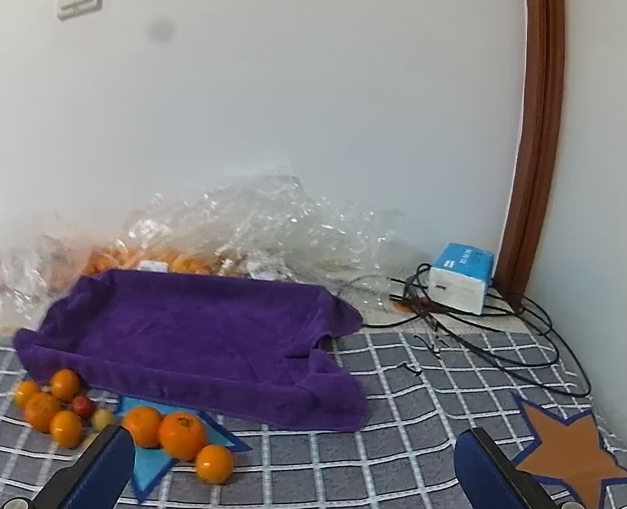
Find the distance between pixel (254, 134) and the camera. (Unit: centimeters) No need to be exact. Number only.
59
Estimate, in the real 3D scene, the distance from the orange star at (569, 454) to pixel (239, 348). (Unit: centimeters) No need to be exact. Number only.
39
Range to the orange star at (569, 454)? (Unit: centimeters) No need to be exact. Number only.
28
